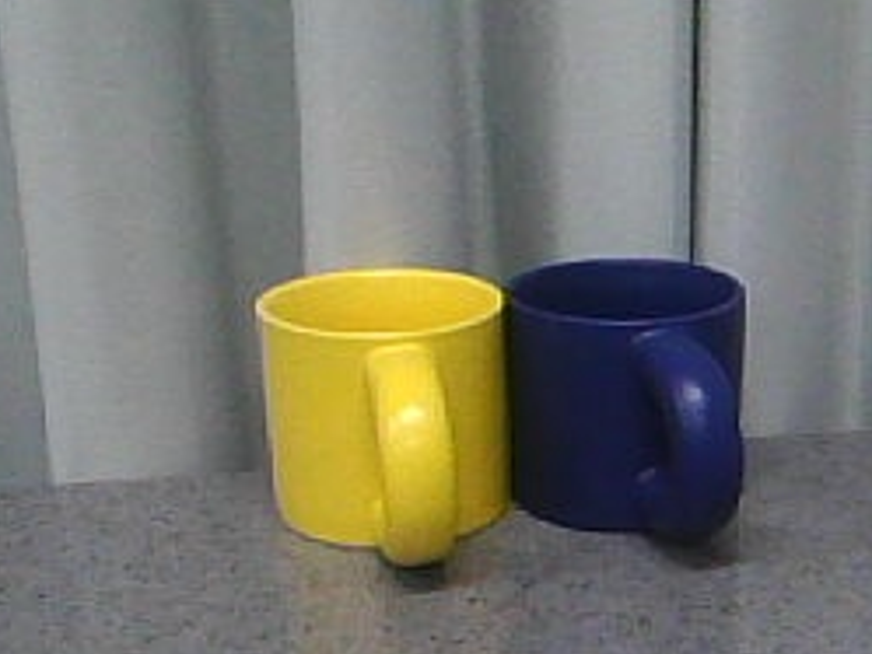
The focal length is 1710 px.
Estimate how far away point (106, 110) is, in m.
0.627
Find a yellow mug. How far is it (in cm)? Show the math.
Position in the image: (386, 358)
Endpoints: (271, 421), (502, 414)
Apparent size = sqrt((502 - 271)^2 + (421 - 414)^2) = 231 px
Real size: about 8.2 cm
Depth = focal length * real size / apparent size = 1710 * 8.2 / 231 = 60.7 cm
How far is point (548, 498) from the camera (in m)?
0.634
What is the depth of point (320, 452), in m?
0.606
